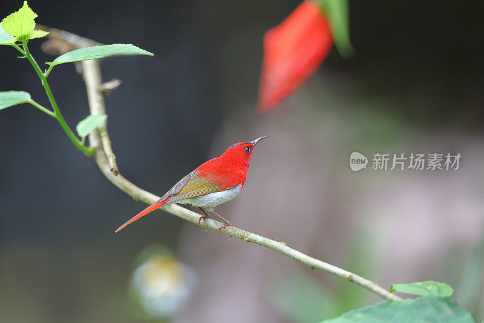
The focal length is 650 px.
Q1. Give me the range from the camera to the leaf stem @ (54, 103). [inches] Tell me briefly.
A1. 16.1 inches.

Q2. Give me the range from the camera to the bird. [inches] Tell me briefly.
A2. 16.8 inches.

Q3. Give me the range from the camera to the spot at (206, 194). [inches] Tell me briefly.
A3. 16.6 inches.

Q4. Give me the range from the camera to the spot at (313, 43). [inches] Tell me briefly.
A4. 19.4 inches.

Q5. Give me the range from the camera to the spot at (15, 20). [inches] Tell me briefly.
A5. 14.8 inches.

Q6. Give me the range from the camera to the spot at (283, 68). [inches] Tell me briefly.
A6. 19.1 inches.

